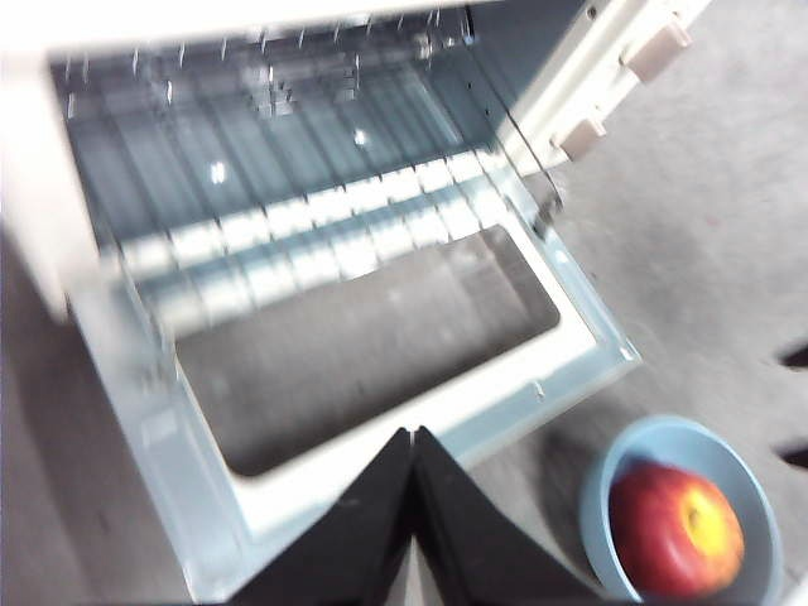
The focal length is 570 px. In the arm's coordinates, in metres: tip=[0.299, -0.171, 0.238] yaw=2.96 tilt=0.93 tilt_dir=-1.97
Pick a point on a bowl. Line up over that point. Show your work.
Bowl: at (672, 441)
Where the gripper would land: (300, 565)
Gap right in the picture ~ 0.219 m
Gap up in the picture ~ 0.074 m
Picture right, in the arm's axes = (cos(yaw), sin(yaw)) = (cos(2.96), sin(2.96)) = (-0.984, 0.181)
Picture up, in the arm's axes = (-sin(yaw), cos(yaw)) = (-0.181, -0.984)
Move = gap right * picture right + gap up * picture up = 0.219 * (-0.984, 0.181) + 0.074 * (-0.181, -0.984) = (-0.229, -0.033) m
Goal = tip + move = (0.299, -0.171) + (-0.229, -0.033) = (0.070, -0.204) m
Distance to move = sqrt((-0.229)**2 + (-0.033)**2) = 0.231 m
Lined up before the move (within 0.02 m)? 0.231 >= 0.02, so no
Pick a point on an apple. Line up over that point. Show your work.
Apple: at (677, 535)
Where the gripper would land: (300, 565)
Gap right in the picture ~ 0.195 m
Gap up in the picture ~ 0.014 m
Picture right, in the arm's axes = (cos(yaw), sin(yaw)) = (cos(2.96), sin(2.96)) = (-0.984, 0.181)
Picture up, in the arm's axes = (-sin(yaw), cos(yaw)) = (-0.181, -0.984)
Move = gap right * picture right + gap up * picture up = 0.195 * (-0.984, 0.181) + 0.014 * (-0.181, -0.984) = (-0.194, 0.022) m
Goal = tip + move = (0.299, -0.171) + (-0.194, 0.022) = (0.105, -0.149) m
Distance to move = sqrt((-0.194)**2 + 0.022**2) = 0.195 m
Lined up before the move (within 0.02 m)? 0.195 >= 0.02, so no
